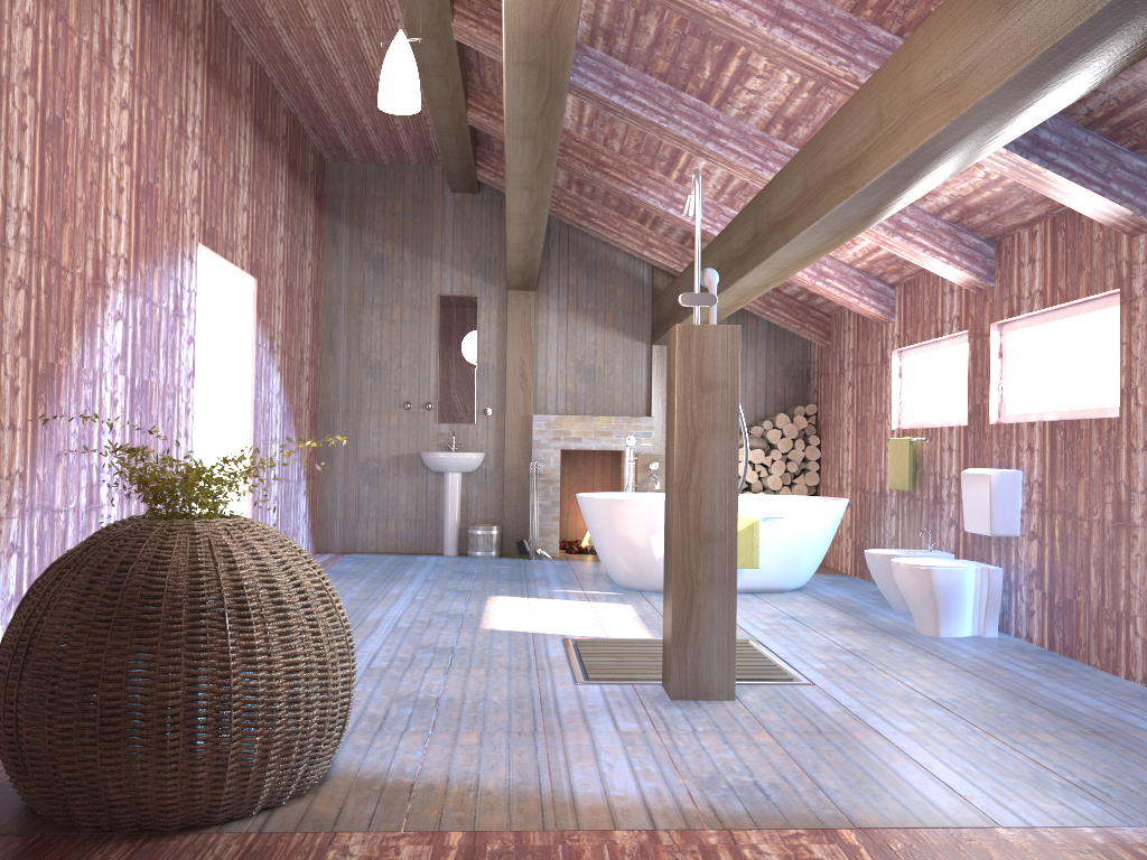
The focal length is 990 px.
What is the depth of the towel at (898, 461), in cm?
686.4
